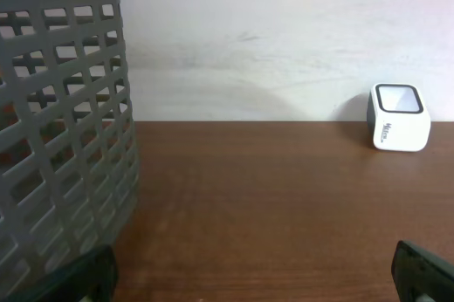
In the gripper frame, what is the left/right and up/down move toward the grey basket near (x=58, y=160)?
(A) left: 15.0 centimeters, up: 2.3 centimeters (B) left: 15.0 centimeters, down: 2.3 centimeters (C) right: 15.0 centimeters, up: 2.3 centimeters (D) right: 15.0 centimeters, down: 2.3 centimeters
B
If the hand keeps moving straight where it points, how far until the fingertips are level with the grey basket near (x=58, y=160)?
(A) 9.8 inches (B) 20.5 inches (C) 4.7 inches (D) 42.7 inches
C
